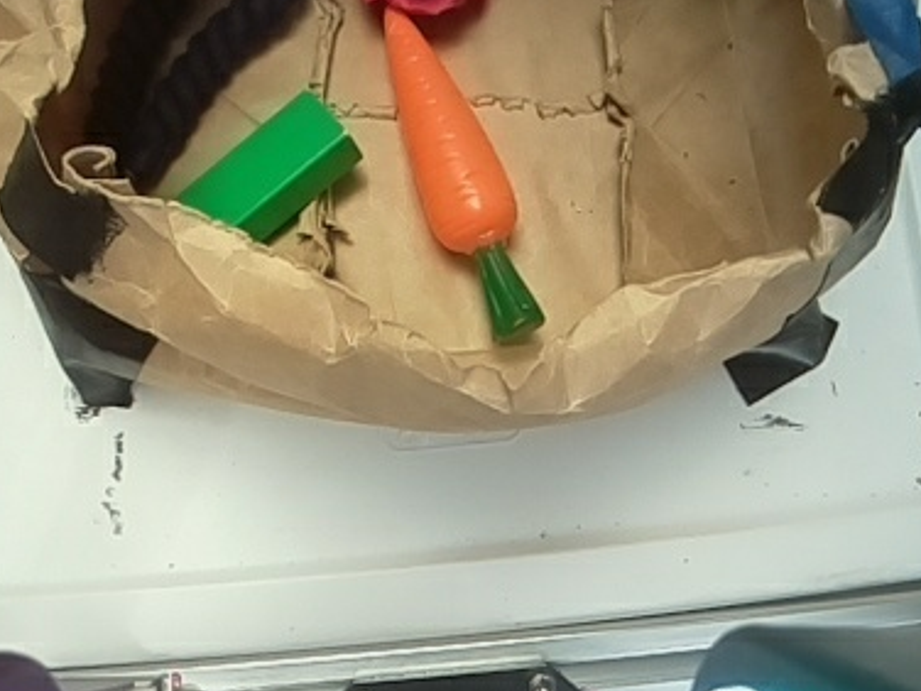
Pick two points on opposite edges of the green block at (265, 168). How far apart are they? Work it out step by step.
Real size: about 3.1 cm
Edge pixels: (243, 143), (300, 210)
Apparent size = sqrt((300 - 243)^2 + (210 - 143)^2) = 88 px
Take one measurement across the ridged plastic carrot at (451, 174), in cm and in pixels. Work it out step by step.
Real size: about 2.8 cm
Edge pixels: (416, 186), (497, 159)
Apparent size = sqrt((497 - 416)^2 + (186 - 159)^2) = 85 px
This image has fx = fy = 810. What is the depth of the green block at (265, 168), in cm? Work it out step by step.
Depth = focal length * real size / apparent size = 810 * 3.1 / 88 = 28.5 cm
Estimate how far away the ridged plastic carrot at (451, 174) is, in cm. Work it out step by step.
Depth = focal length * real size / apparent size = 810 * 2.8 / 85 = 26.7 cm
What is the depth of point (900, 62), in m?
0.175
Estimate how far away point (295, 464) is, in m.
0.287
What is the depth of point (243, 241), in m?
0.170
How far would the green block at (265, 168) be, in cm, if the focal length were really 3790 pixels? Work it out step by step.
Depth = focal length * real size / apparent size = 3790 * 3.1 / 88 = 133.5 cm
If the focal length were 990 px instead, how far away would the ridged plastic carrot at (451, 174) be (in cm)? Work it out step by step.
Depth = focal length * real size / apparent size = 990 * 2.8 / 85 = 32.6 cm
